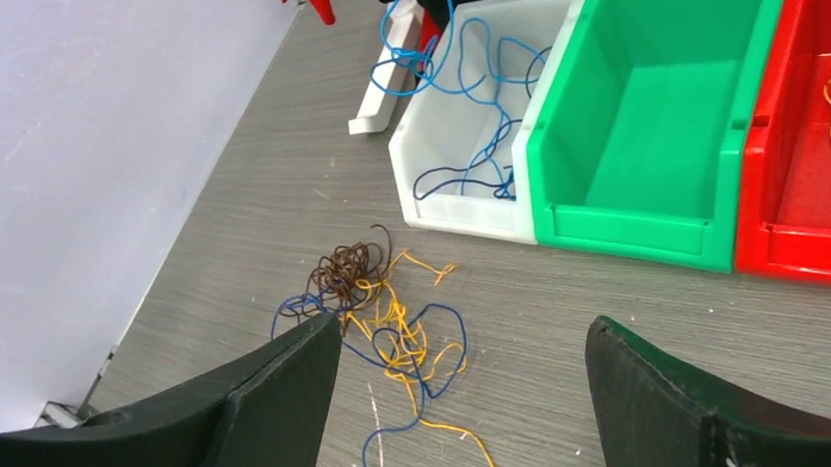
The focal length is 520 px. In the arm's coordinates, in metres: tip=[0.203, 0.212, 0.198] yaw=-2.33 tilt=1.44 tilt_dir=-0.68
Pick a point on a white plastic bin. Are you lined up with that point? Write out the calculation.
White plastic bin: at (448, 126)
Spot straight below the gripper: (634, 446)
Error right in the image ≈ -0.095 m
Error up in the image ≈ 0.253 m
Image right, in the arm's axes = (cos(yaw), sin(yaw)) = (cos(-2.33), sin(-2.33)) = (-0.688, -0.725)
Image up, in the arm's axes = (-sin(yaw), cos(yaw)) = (0.725, -0.688)
Move = error right × image right + error up × image up = -0.095 × (-0.688, -0.725) + 0.253 × (0.725, -0.688) = (0.249, -0.105) m
Goal = tip + move = (0.203, 0.212) + (0.249, -0.105) = (0.452, 0.107) m
Distance to move = √(0.249² + (-0.105)²) = 0.270 m
Lined up (within 0.02 m)? 0.270 ≥ 0.02, so no
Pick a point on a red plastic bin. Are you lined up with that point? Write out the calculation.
Red plastic bin: at (811, 192)
Spot straight below the gripper: (634, 446)
Error right in the image ≈ 0.124 m
Error up in the image ≈ 0.125 m
Image right, in the arm's axes = (cos(yaw), sin(yaw)) = (cos(-2.33), sin(-2.33)) = (-0.688, -0.725)
Image up, in the arm's axes = (-sin(yaw), cos(yaw)) = (0.725, -0.688)
Move = error right × image right + error up × image up = 0.124 × (-0.688, -0.725) + 0.125 × (0.725, -0.688) = (0.005, -0.176) m
Goal = tip + move = (0.203, 0.212) + (0.005, -0.176) = (0.208, 0.036) m
Distance to move = √(0.005² + (-0.176)²) = 0.176 m
Lined up (within 0.02 m)? 0.176 ≥ 0.02, so no
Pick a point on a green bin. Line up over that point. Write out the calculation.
Green bin: at (642, 126)
Spot straight below the gripper: (634, 446)
Error right in the image ≈ 0.045 m
Error up in the image ≈ 0.217 m
Image right, in the arm's axes = (cos(yaw), sin(yaw)) = (cos(-2.33), sin(-2.33)) = (-0.688, -0.725)
Image up, in the arm's axes = (-sin(yaw), cos(yaw)) = (0.725, -0.688)
Move = error right × image right + error up × image up = 0.045 × (-0.688, -0.725) + 0.217 × (0.725, -0.688) = (0.126, -0.182) m
Goal = tip + move = (0.203, 0.212) + (0.126, -0.182) = (0.329, 0.030) m
Distance to move = √(0.126² + (-0.182)²) = 0.221 m
Already lined up (within 0.02 m)? 0.221 ≥ 0.02, so no
